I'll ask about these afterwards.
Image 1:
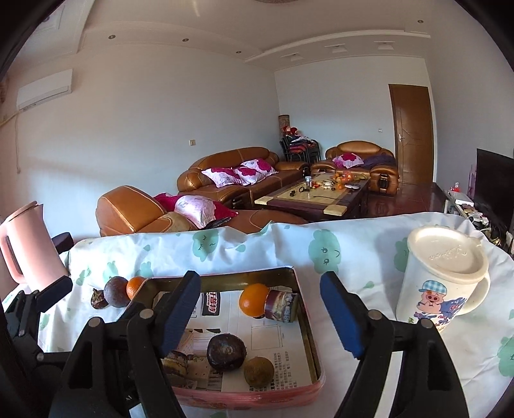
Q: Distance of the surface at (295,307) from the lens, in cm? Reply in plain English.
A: Approximately 18.8 centimetres.
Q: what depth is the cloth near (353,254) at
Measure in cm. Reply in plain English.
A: Estimated at 23.8 centimetres.
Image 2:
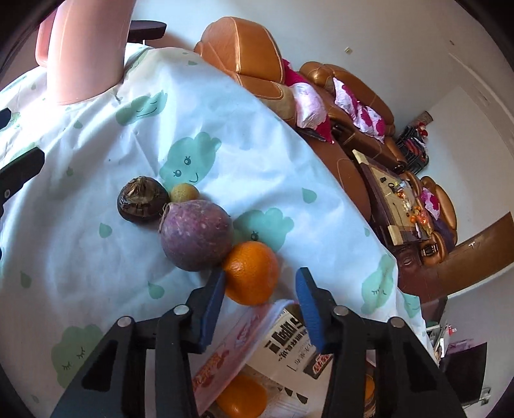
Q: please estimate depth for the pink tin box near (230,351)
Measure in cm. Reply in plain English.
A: 10.4 centimetres from the camera.
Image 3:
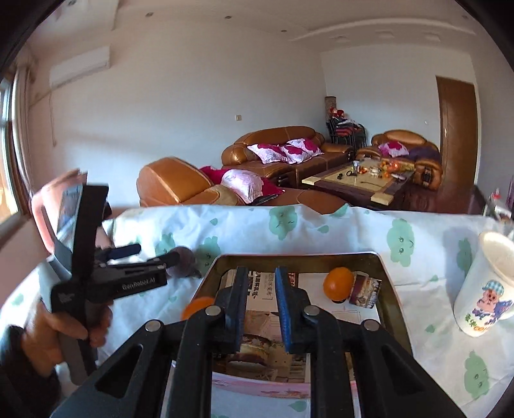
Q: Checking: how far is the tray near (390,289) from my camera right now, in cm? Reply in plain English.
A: 15.7 centimetres.
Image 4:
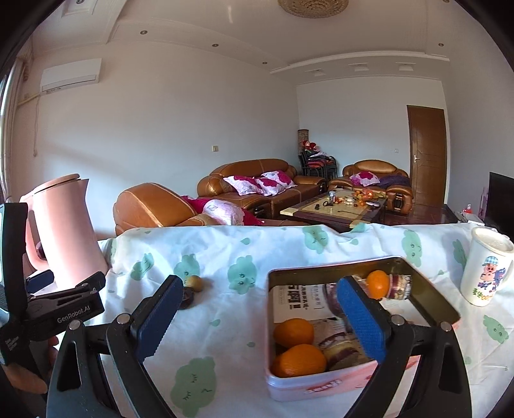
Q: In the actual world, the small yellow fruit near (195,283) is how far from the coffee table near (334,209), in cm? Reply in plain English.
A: approx 163.9 centimetres
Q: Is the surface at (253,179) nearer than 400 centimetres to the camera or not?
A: yes
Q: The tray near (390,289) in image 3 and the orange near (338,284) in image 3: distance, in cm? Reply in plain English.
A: Approximately 6.0 centimetres.
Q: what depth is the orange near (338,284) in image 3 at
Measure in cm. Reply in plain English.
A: Roughly 19.7 centimetres.
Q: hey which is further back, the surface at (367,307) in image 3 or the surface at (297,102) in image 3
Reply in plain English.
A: That would be the surface at (297,102) in image 3.
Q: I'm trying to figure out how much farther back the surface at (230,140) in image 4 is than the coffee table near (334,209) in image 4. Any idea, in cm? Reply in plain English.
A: I'd say 125.5 centimetres.
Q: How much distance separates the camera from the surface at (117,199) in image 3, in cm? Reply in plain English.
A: About 189.1 centimetres from the camera.
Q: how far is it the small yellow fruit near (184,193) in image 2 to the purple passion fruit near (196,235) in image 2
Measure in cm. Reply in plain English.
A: 5.1 centimetres
